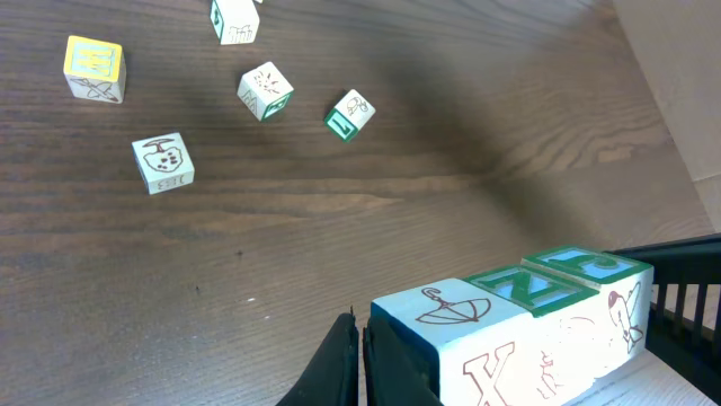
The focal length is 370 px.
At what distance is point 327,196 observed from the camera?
32.2 cm

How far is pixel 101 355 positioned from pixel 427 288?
227mm

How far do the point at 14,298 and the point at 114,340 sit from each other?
0.059 meters

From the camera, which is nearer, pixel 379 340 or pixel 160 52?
pixel 379 340

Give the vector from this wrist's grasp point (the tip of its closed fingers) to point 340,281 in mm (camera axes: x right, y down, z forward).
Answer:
(-18, 31, 211)

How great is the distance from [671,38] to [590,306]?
827mm

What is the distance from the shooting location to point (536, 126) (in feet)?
1.615

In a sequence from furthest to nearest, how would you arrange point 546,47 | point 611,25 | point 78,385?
point 611,25, point 546,47, point 78,385

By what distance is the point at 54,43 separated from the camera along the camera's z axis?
25.9cm

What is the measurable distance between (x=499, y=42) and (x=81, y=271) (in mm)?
535

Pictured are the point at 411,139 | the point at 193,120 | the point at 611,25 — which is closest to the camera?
the point at 193,120

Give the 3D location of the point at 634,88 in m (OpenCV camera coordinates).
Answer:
(0.499, -0.211, 0.665)

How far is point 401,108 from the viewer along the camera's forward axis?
0.391 metres

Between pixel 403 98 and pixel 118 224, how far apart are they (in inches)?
11.34

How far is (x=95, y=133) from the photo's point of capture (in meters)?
0.254

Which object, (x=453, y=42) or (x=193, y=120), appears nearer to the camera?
(x=193, y=120)

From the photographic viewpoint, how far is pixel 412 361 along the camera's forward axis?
0.083 m

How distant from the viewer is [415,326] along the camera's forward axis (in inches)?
3.32

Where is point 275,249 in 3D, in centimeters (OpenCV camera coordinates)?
(-6.9, 3.7, 28.9)

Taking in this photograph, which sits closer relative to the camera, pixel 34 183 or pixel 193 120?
pixel 34 183

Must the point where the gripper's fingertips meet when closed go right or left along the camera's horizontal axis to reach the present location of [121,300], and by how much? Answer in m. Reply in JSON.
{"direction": "left", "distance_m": 0.156}

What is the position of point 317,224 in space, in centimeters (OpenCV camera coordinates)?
(-3.9, 1.8, 31.1)

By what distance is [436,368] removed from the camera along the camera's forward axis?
77mm

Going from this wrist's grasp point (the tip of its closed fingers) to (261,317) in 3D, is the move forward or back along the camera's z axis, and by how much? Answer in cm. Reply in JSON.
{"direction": "forward", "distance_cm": 17.6}

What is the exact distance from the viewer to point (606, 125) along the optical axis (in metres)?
0.580

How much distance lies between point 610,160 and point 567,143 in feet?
0.324

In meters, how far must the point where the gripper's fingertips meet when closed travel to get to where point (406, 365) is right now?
0.031
